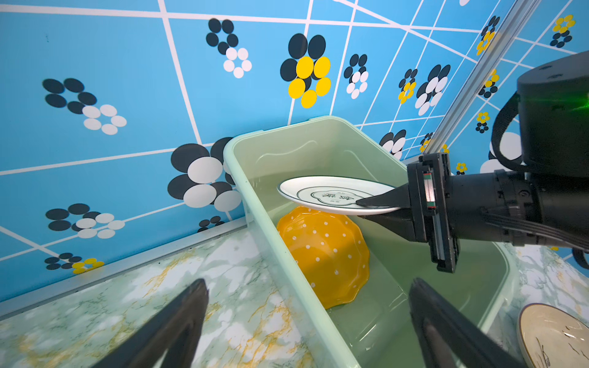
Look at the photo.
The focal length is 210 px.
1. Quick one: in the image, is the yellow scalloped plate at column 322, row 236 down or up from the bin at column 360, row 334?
Up.
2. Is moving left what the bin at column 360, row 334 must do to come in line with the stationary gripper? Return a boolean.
True
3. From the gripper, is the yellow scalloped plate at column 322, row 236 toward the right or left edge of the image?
Right.
